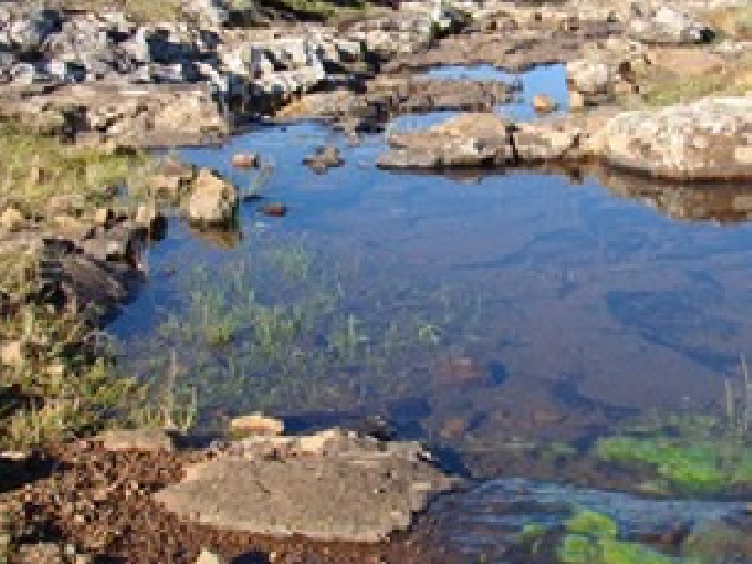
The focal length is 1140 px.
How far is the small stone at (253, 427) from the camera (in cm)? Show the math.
Opposite edges: (228, 426), (284, 423)
Actual span ≈ 26.2 cm
Apparent span = √((284 - 228)² + (426 - 423)²) = 56 px
Depth = focal length × actual span / apparent span = 1140 × 26.2 / 56 = 533.4 cm
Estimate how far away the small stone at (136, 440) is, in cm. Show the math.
Opposite edges: (98, 440), (174, 440)
Actual span ≈ 33.1 cm
Apparent span = 174 - 98 = 76 px
Depth = focal length × actual span / apparent span = 1140 × 33.1 / 76 = 496.5 cm
